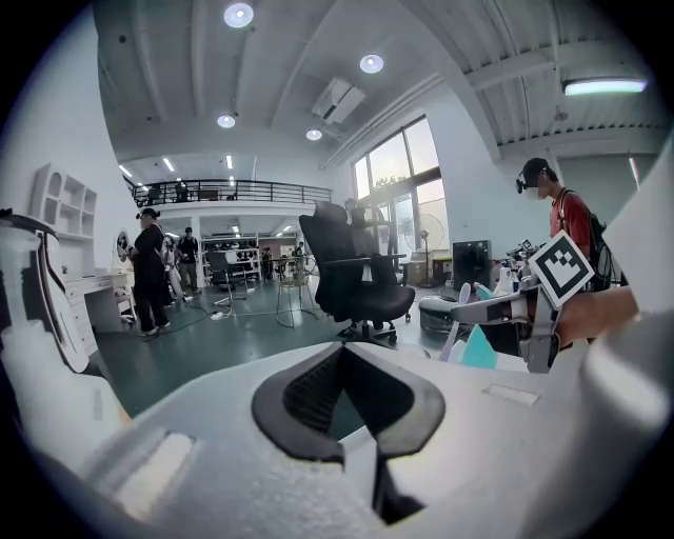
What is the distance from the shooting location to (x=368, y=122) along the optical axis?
3790 mm

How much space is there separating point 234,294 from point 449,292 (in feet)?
14.122

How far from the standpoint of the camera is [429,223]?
3.517m

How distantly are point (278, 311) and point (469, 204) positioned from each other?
154.43 inches

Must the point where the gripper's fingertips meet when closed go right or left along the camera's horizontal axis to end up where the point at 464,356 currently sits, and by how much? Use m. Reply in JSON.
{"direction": "right", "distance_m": 0.268}

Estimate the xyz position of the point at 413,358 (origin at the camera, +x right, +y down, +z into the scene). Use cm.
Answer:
(4.1, 5.2, 7.7)

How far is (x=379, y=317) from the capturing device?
0.724 meters

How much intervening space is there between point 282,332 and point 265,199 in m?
5.134

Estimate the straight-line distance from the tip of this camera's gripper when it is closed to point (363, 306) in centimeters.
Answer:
68.8

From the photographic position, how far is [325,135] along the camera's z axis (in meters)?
5.022

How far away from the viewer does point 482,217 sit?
7.727 ft

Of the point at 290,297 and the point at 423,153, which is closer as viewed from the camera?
the point at 290,297

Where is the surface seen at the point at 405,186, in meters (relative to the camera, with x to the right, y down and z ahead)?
(1.885, -2.270, 4.092)

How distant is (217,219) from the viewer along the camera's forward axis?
4.495 m

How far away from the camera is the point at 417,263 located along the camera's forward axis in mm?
3124

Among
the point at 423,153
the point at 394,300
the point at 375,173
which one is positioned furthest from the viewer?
the point at 375,173

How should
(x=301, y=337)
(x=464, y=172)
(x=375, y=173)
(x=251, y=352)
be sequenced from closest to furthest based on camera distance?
1. (x=251, y=352)
2. (x=301, y=337)
3. (x=464, y=172)
4. (x=375, y=173)

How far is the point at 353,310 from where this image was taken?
795mm

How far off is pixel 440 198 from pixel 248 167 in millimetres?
6667

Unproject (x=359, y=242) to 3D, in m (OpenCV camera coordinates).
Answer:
(0.174, -0.208, 1.385)

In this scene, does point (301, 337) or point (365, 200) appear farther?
point (365, 200)

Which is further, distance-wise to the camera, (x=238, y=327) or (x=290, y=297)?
(x=290, y=297)

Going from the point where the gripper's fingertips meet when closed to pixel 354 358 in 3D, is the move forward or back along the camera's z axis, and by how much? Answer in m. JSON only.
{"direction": "back", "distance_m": 0.021}

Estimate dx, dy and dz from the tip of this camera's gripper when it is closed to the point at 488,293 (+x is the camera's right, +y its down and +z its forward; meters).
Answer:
(0.300, 0.003, 0.149)

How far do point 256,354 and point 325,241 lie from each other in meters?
1.068

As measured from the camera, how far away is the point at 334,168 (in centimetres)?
614.1

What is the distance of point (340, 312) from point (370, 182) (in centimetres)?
555.3
